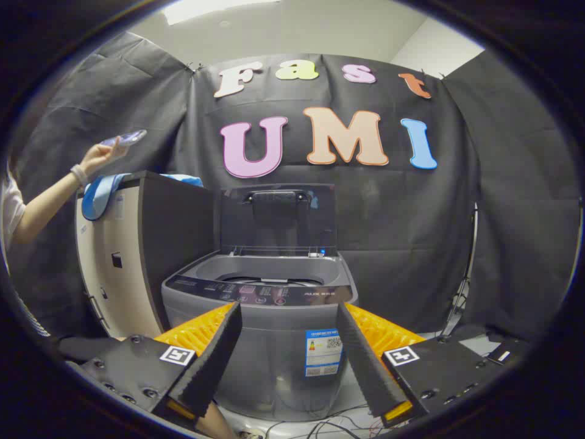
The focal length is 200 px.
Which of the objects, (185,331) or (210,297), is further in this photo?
(210,297)

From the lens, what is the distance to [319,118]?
0.696 meters

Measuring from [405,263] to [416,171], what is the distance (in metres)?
0.448

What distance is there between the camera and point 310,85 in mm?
728

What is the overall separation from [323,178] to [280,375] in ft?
2.352

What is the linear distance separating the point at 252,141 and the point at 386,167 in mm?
555

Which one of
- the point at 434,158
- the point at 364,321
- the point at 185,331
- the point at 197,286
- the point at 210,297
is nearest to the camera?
the point at 185,331

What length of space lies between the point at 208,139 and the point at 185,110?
0.948 ft

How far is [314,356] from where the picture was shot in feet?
0.955

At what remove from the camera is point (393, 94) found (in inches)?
27.50

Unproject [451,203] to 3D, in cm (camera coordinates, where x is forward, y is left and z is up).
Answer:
(69.1, -71.9, 9.1)

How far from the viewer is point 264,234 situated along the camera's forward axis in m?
0.568

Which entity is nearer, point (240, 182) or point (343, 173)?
point (343, 173)

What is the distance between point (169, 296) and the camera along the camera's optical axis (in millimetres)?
317

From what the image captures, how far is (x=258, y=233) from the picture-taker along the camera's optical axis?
570 mm

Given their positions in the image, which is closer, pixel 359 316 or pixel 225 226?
pixel 359 316

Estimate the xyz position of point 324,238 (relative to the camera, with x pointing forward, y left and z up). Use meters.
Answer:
(0.545, -0.088, -0.059)

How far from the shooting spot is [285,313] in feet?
0.921

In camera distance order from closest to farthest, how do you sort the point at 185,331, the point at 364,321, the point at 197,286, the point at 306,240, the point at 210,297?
the point at 185,331 < the point at 364,321 < the point at 210,297 < the point at 197,286 < the point at 306,240

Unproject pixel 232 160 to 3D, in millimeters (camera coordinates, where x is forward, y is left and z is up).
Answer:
(785, 253, 289)

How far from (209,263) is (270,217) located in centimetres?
22.3

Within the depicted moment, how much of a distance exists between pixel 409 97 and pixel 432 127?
0.220 meters

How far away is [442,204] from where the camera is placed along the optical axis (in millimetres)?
694
